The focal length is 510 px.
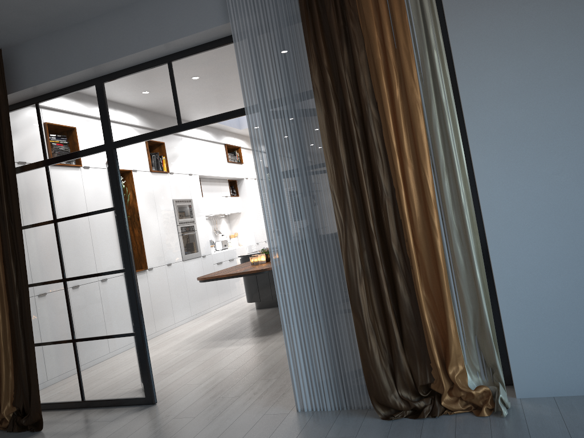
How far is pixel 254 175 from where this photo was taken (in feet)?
37.7

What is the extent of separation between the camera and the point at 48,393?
4.42m

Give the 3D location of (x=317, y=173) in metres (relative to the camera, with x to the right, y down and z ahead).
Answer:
(0.17, -0.21, 3.32)

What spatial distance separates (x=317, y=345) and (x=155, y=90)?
2319 millimetres

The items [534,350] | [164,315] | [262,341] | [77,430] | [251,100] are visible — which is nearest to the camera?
[534,350]

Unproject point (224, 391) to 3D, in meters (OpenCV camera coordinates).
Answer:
(-0.55, 1.50, 4.09)

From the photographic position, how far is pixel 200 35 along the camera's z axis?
3666 millimetres

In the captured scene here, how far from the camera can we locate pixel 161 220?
7.75 m

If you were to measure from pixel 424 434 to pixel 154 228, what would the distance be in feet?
18.4

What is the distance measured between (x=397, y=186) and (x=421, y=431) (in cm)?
139

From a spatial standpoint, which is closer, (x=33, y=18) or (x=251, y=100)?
(x=251, y=100)

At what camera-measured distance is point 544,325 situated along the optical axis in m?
2.93

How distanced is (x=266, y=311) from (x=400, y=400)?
4843 millimetres

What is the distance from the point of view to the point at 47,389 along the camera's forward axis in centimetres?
443

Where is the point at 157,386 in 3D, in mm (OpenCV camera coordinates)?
(-1217, 1635, 4561)

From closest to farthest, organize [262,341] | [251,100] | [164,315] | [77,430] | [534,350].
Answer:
[534,350] < [251,100] < [77,430] < [262,341] < [164,315]

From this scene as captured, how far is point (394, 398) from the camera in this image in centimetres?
299

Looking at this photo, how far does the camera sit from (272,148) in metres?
3.43

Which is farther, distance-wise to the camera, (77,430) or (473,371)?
(77,430)

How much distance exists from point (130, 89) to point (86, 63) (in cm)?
37

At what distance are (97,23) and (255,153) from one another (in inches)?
66.8

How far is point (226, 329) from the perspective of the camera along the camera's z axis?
677 centimetres

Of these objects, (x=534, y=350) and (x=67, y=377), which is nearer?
(x=534, y=350)
